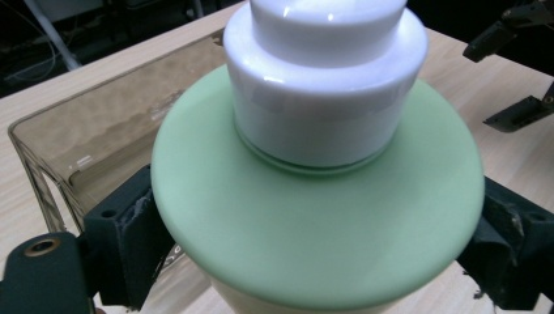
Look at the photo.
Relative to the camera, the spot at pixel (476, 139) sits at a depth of 31 centimetres.
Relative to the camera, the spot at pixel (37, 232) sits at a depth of 25 centimetres.
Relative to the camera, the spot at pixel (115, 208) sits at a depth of 6 centimetres.
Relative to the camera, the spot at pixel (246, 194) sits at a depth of 6 centimetres.
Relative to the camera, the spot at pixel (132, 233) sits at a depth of 6 centimetres.
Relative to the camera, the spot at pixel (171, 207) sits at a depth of 6 centimetres.
